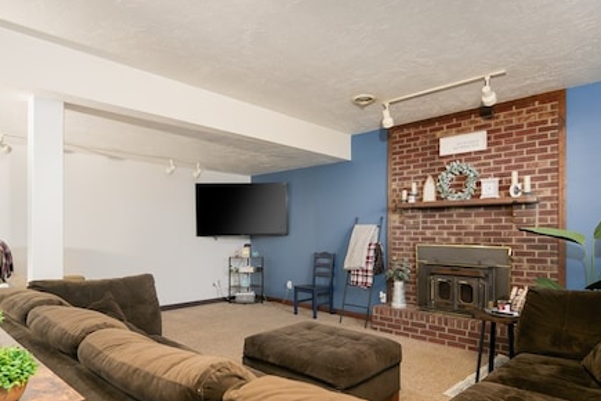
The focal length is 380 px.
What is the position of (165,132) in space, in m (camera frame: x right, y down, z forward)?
(-1.40, -0.70, 3.99)

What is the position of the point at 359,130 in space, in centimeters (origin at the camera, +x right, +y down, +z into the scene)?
(76, -88, 481)

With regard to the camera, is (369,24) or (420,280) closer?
(369,24)

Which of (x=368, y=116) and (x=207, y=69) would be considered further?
(x=368, y=116)

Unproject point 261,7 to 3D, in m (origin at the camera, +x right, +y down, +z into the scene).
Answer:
(-0.22, -1.08, 2.19)

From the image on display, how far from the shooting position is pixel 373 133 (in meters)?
4.83

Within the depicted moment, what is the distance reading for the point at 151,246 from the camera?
5.68m

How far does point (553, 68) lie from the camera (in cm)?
291

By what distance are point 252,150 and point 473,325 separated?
3126 millimetres

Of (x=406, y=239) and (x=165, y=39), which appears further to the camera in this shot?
(x=406, y=239)

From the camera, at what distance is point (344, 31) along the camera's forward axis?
2416 mm

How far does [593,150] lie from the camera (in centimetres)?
318

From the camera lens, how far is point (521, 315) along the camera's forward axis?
2.28 metres

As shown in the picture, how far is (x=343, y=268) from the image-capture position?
5162 mm

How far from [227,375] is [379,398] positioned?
5.47 ft

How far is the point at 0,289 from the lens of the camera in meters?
2.40

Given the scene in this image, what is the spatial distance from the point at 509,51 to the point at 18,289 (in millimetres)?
3560

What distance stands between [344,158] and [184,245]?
116 inches

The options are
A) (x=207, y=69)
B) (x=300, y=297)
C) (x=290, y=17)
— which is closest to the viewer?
(x=290, y=17)

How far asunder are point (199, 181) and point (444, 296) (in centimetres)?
420

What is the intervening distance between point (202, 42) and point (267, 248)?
4.34 metres

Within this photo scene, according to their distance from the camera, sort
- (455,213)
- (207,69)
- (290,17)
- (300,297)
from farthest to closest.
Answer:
(300,297), (455,213), (207,69), (290,17)

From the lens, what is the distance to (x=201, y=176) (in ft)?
20.8
